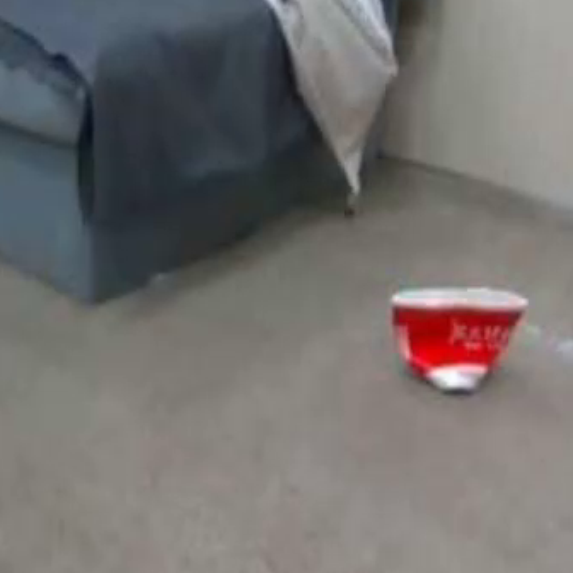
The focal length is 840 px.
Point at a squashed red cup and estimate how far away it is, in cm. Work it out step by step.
Pixel: (452, 333)
Opposite edges: (396, 341), (510, 341)
Apparent size = 510 - 396 = 114 px
True size ≈ 13.3 cm
Distance = focal length · true size / apparent size = 840 · 13.3 / 114 = 98.0 cm
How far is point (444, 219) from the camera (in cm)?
141.7
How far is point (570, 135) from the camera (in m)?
1.427
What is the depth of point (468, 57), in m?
1.503
